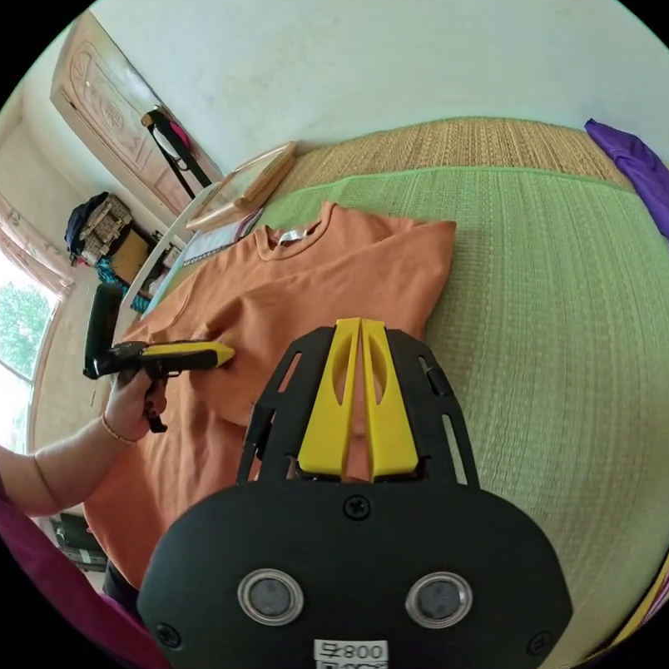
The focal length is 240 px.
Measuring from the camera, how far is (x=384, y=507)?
0.045 meters

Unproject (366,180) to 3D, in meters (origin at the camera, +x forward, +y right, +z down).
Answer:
(0.404, 0.058, -0.307)

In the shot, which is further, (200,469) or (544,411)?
(200,469)

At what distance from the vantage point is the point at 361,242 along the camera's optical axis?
11.92 inches

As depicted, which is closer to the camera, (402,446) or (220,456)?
(402,446)

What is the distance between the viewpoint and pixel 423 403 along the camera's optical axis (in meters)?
0.074

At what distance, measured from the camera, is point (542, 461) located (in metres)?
0.127

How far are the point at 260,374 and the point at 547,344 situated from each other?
311 millimetres

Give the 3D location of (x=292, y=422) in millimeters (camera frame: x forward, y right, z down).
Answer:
(72, -14, 28)

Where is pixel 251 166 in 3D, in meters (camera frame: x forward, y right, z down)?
(0.699, -0.318, -0.606)

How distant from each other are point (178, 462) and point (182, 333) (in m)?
0.256

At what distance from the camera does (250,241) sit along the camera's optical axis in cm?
45.9

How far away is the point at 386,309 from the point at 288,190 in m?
0.494

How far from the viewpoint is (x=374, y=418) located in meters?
0.072

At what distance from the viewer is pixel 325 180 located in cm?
47.9

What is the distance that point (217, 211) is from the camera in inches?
22.01

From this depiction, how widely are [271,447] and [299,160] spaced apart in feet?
2.708

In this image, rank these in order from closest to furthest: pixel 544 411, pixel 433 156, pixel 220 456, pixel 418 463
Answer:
pixel 418 463, pixel 544 411, pixel 220 456, pixel 433 156

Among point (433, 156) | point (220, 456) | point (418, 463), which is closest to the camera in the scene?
point (418, 463)

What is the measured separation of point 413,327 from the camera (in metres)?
0.215

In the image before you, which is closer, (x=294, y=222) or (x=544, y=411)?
(x=544, y=411)

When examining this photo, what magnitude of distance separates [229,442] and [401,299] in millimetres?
271

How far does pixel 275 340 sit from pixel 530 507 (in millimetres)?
316
